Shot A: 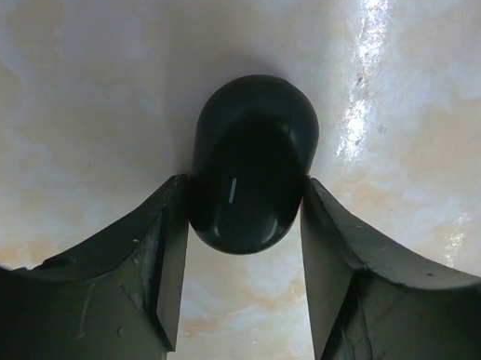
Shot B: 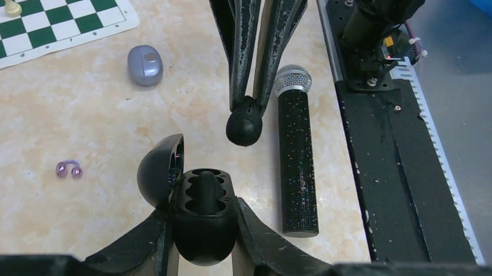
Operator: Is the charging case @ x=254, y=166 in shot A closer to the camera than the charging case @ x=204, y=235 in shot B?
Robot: Nope.
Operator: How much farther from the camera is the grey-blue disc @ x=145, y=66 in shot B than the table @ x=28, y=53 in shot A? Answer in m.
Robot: 0.290 m.
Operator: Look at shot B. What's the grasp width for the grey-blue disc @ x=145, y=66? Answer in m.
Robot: 0.048 m.
